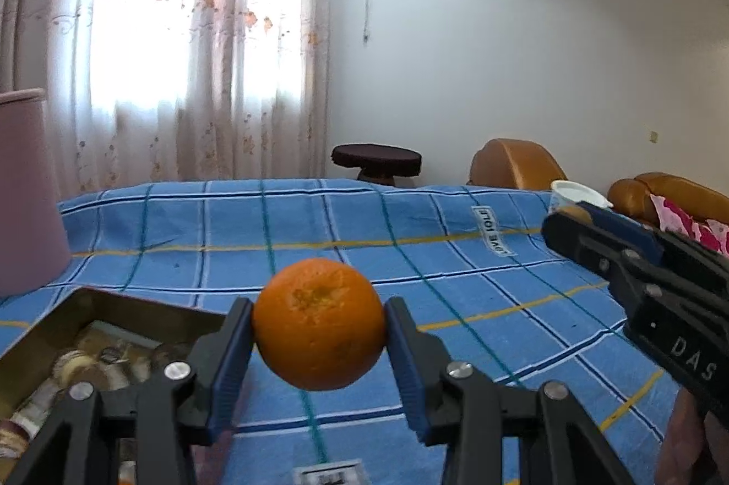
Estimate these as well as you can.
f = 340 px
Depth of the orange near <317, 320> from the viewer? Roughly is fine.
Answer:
approx. 10 centimeters
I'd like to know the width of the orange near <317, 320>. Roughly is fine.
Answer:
approx. 4 centimeters
